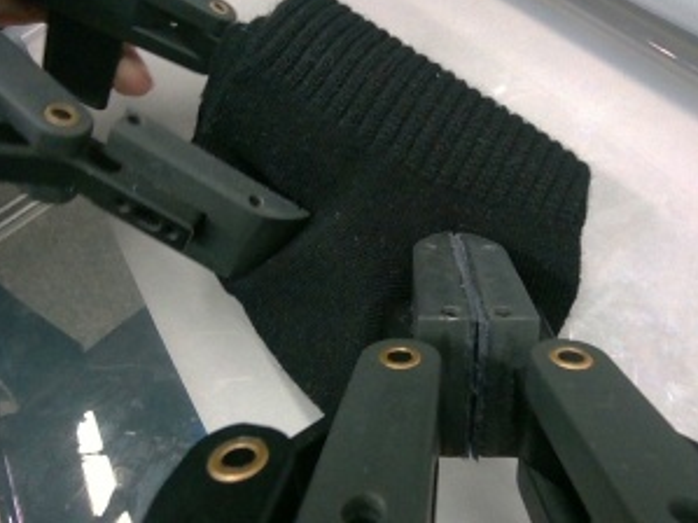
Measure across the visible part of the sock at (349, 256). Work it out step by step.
Actual size ≈ 6.9 cm
Endpoints: (283, 361), (462, 82)
Size in the image = √((462 − 283)² + (361 − 82)²) = 331 px
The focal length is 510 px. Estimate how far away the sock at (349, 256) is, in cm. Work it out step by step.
Distance = focal length × actual size ÷ size in the image = 510 × 6.9 ÷ 331 = 10.6 cm
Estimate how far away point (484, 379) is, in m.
0.073
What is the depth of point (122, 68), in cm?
14.9
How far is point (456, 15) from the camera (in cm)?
18.5
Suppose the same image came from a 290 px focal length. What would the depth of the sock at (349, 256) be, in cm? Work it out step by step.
Distance = focal length × actual size ÷ size in the image = 290 × 6.9 ÷ 331 = 6.0 cm
